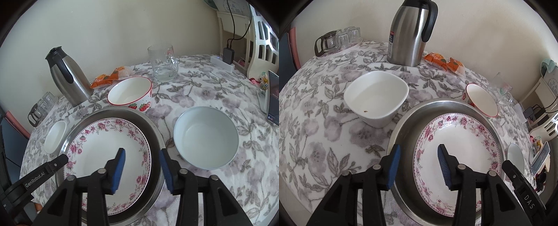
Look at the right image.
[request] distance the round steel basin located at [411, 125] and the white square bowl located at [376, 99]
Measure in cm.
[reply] About 12.7 centimetres
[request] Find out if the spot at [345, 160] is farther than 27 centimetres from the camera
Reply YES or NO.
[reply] NO
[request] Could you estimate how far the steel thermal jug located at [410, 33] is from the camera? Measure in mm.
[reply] About 230 millimetres
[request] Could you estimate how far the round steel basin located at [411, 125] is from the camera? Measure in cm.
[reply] About 15.9 centimetres
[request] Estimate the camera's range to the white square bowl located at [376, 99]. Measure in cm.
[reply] About 23.3 centimetres
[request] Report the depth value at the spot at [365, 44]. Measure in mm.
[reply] About 390 millimetres
